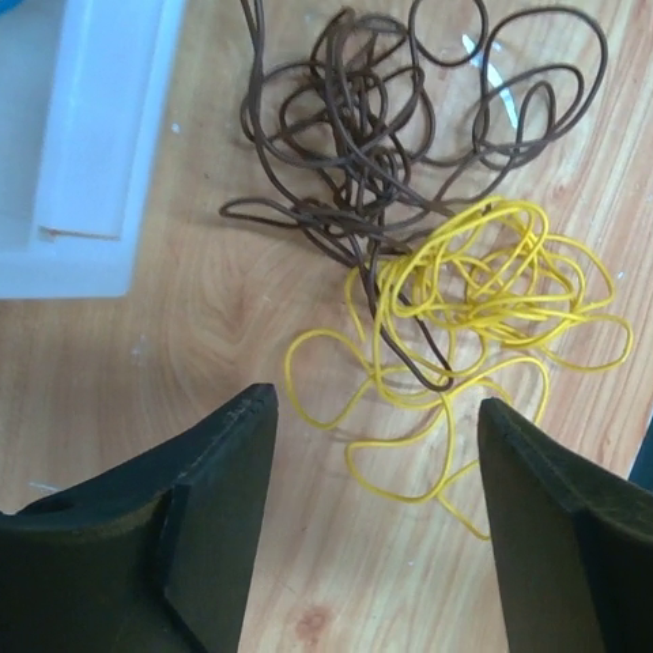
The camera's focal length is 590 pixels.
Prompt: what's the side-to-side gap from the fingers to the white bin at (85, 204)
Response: My estimate is 6.9 cm to the left.

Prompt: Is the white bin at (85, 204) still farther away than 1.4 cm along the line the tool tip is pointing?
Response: Yes

